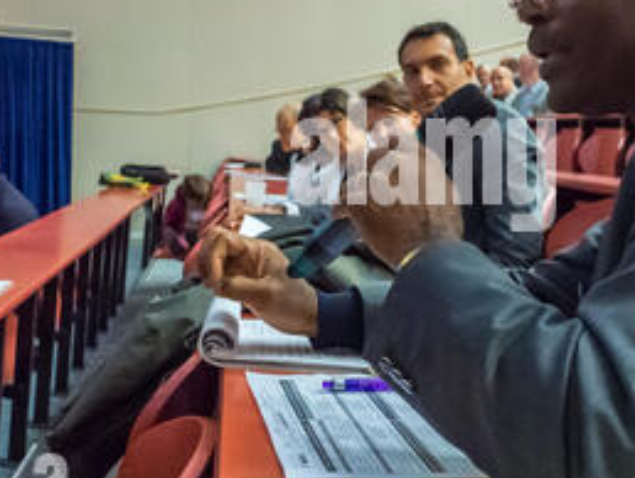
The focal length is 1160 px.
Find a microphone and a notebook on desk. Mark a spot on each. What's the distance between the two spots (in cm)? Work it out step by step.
Microphone: at (323, 247), depth ≈ 114.4 cm
Notebook on desk: at (264, 343), depth ≈ 139.0 cm
Difference across the image ≈ 15.6 cm
Depth difference = 139.0 - 114.4 = 24.6 cm
Total distance = √(difference across the image² + depth difference²) = √(15.6² + 24.6²) = 29.1 cm
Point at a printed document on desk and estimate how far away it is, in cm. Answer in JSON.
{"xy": [353, 434], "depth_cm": 110.8}
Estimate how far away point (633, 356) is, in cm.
71.3
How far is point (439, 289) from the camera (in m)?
0.81
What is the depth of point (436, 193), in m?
0.94
